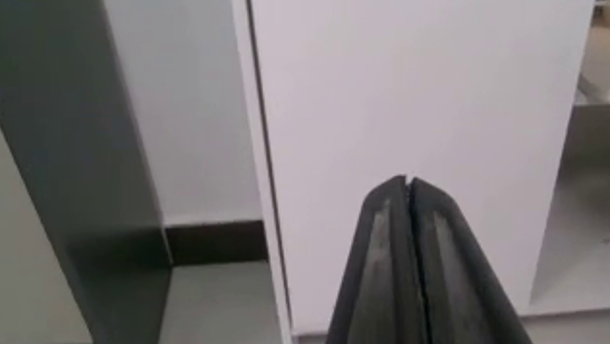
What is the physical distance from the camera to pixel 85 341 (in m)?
0.598

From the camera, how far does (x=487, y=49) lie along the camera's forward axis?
17.06 inches

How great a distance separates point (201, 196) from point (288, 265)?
30.0cm

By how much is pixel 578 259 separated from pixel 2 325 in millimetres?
565

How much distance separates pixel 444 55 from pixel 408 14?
1.57 inches

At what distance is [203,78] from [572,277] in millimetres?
454

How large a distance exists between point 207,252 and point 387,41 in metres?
0.516

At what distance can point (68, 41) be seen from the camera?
1.924ft

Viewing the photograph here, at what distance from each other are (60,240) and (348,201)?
241 millimetres

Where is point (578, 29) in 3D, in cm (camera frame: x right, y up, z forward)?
(18.8, 9.7, 42.6)

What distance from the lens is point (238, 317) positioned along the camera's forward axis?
78.7 centimetres

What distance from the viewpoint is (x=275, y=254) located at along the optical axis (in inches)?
21.56

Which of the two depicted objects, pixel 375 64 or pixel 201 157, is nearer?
pixel 375 64

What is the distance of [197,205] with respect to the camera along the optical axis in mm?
831

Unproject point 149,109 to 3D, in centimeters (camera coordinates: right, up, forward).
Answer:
(-17.7, 7.1, 75.1)

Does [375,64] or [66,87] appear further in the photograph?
[66,87]

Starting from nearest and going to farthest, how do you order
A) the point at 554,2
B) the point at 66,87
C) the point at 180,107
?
the point at 554,2 → the point at 66,87 → the point at 180,107

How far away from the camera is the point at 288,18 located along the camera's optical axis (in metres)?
0.422

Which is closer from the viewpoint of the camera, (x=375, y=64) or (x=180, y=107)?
(x=375, y=64)

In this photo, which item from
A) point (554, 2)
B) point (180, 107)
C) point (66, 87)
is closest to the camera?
point (554, 2)

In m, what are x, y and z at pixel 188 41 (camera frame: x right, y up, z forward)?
(-0.124, 0.139, 0.707)

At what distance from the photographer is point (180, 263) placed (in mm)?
872

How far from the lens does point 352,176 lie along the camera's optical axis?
0.495 meters
